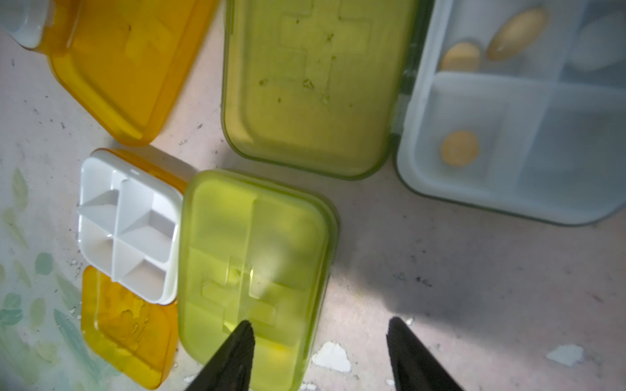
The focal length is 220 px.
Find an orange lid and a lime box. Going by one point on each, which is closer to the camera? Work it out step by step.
Orange lid: at (130, 329), depth ≈ 15.7 cm
Lime box: at (253, 236), depth ≈ 9.2 cm
Compare the depths: 9.2 < 15.7
Closer to the camera: lime box
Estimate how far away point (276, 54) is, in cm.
9.3
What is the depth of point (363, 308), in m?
0.109
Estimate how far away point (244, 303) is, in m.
0.100
